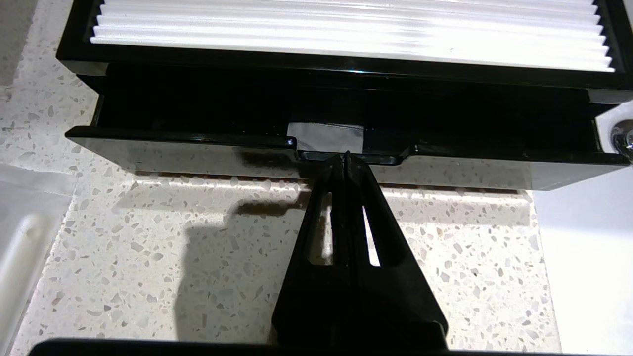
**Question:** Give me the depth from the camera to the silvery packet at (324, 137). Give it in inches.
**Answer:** About 6.3 inches.

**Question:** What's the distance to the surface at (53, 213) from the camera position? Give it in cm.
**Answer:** About 16.0 centimetres.

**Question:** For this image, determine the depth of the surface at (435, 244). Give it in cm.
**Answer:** About 16.7 centimetres.

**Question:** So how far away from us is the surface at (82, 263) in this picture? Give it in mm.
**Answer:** About 157 millimetres.

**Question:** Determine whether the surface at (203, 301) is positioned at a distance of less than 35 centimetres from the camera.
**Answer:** Yes.

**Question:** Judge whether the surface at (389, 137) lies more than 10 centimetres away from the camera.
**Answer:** Yes.

